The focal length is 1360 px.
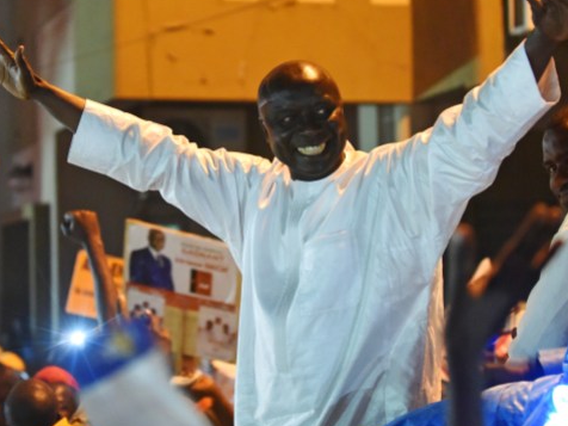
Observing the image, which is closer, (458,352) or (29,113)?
(458,352)

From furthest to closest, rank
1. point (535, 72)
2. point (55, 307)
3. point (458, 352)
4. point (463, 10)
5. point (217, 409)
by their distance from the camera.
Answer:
point (55, 307)
point (463, 10)
point (217, 409)
point (535, 72)
point (458, 352)

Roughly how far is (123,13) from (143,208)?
2.51m

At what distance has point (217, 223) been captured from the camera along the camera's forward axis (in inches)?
185

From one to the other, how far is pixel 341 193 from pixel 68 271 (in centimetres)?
1486

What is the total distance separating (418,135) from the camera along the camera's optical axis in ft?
14.1

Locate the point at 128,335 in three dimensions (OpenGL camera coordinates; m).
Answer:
(-0.25, -0.20, -2.17)

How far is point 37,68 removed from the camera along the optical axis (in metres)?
20.4

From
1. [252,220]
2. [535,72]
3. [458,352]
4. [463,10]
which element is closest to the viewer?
[458,352]

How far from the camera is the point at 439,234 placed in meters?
4.25

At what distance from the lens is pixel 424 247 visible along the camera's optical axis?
4261mm

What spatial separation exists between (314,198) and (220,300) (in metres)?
5.40

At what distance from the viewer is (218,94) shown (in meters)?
16.8

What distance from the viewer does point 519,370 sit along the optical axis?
4180 mm

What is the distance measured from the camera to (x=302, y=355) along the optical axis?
14.0 feet

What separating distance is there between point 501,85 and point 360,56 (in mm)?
13321

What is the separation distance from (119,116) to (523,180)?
40.0ft

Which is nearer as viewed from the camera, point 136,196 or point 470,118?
point 470,118

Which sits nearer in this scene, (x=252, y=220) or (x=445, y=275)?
(x=252, y=220)

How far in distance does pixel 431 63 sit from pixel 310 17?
1618 millimetres

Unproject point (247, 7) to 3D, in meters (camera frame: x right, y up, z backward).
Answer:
(-0.45, 2.56, -16.88)

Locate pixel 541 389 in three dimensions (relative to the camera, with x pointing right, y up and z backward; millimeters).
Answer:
(700, -481, -3704)

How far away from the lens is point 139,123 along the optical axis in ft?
15.3
